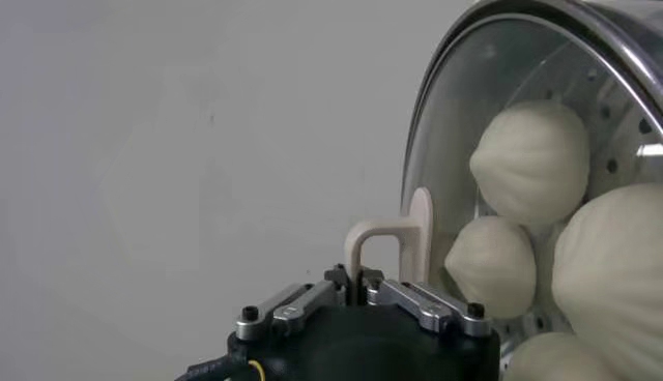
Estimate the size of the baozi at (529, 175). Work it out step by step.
True size ≈ 7.4 cm
Edges: (529, 101), (529, 224)
Size in pixels = 224 − 101 = 123 px
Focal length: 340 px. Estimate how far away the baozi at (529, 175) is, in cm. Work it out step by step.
Distance = focal length × true size / size in pixels = 340 × 7.4 / 123 = 20.5 cm
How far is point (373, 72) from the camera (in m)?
0.490
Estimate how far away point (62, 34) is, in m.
0.484
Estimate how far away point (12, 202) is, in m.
0.502
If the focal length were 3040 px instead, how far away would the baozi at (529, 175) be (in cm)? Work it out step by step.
Distance = focal length × true size / size in pixels = 3040 × 7.4 / 123 = 182.9 cm
